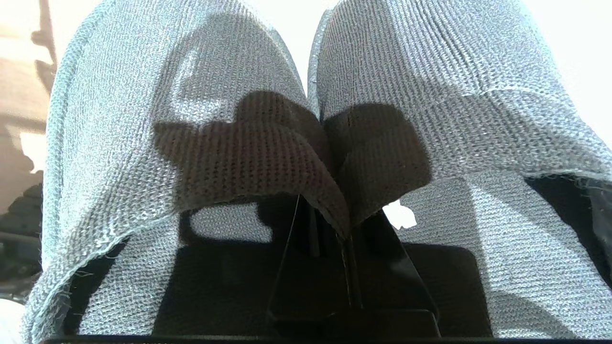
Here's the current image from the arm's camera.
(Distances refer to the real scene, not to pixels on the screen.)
Prompt: Distance between the spot at (40, 88) and the spot at (36, 93) please
Response: 0.011 m

Prompt: How far does the camera sit from the spot at (47, 59)?
Response: 0.412 m

Prompt: At what distance from the camera does the spot at (18, 81) appear?
Response: 0.422 m

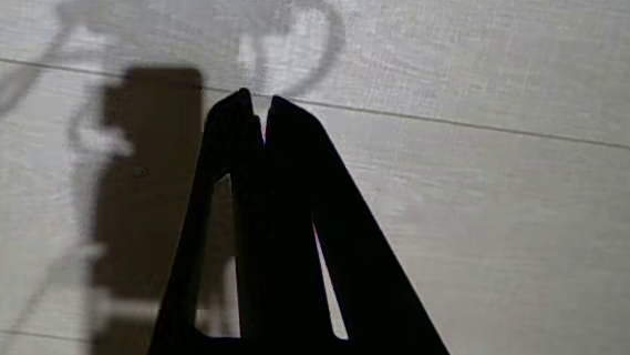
Prompt: Distance between the spot at (605, 203) and the spot at (319, 73) please
Response: 0.225 m

Prompt: How far does the camera sit from the spot at (605, 203)?
Response: 0.532 m

Prompt: At what distance from the camera does the spot at (60, 90) appear?
Response: 0.438 m

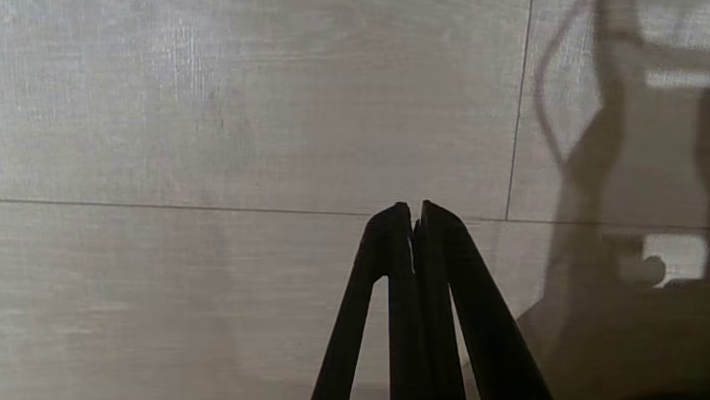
Prompt: Distance between the spot at (37, 251) and the spot at (532, 81) please
Response: 0.402 m

Prompt: How far does the camera sit from the spot at (311, 13)?
Response: 0.446 m

Prompt: At what distance from the camera does the spot at (695, 362) appear?
Response: 0.505 m

